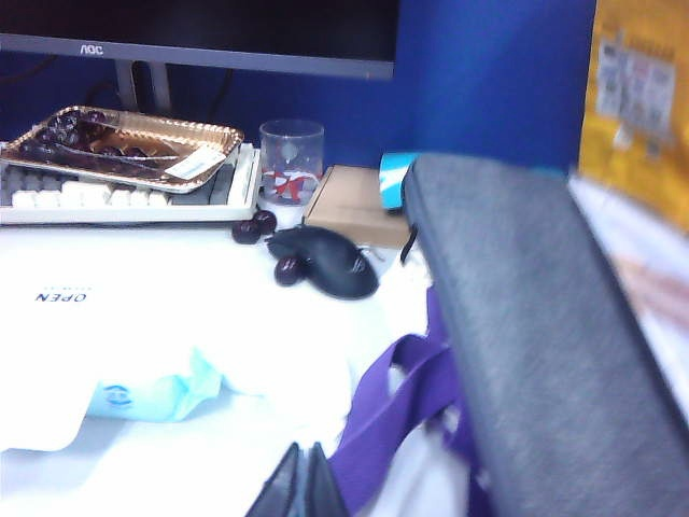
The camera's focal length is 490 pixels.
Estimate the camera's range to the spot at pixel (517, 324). 28.1 centimeters.
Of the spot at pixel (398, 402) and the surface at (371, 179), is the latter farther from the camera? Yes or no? Yes.
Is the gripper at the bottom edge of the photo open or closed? The gripper looks closed, with its dark fingertips close together.
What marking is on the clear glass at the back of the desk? It has a red and white printed design on it.
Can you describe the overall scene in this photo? A cluttered white desk stands against a blue partition, with a monitor and a light-coloured keyboard at the back. A shiny gold tray of dark round fruit rests on the keyboard, and more of the fruit lies near a black mouse. A purple strap, a long dark grey object and some packaging fill the foreground and right side.
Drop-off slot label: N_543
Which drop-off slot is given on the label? Slot N_543
